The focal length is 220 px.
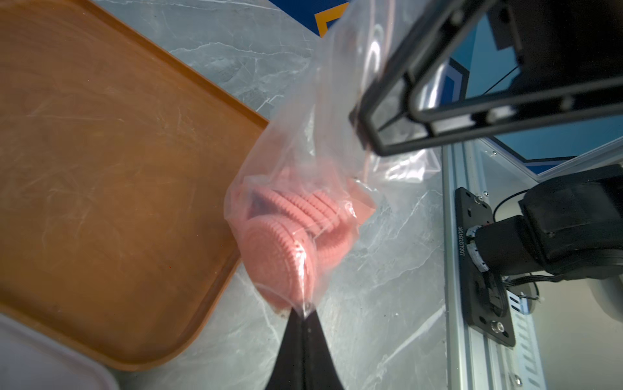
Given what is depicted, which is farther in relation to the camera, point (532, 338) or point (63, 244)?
point (532, 338)

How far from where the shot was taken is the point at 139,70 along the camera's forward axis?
0.743 ft

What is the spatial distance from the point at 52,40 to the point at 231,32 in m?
0.19

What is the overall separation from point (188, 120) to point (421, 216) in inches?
12.15

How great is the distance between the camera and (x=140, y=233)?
16.6cm

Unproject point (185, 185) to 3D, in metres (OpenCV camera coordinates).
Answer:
(-0.106, -0.005, 0.194)

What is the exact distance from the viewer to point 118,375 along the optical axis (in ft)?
0.43

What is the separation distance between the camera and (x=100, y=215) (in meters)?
0.16

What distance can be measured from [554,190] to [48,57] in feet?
1.66

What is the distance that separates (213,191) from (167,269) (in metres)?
0.07

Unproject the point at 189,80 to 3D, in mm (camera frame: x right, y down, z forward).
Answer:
(-129, -116, 245)

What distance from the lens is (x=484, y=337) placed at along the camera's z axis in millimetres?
255

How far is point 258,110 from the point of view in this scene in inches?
10.69

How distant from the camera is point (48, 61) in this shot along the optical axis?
0.19 m

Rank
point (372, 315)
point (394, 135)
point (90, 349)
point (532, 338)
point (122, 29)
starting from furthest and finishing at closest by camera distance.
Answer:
point (532, 338) → point (122, 29) → point (372, 315) → point (90, 349) → point (394, 135)

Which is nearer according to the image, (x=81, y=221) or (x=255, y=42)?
(x=81, y=221)

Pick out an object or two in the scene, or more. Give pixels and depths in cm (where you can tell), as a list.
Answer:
- brown tray [101, 169]: 17.4 cm
- ziploc bag [303, 169]

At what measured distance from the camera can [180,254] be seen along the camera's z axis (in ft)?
0.56
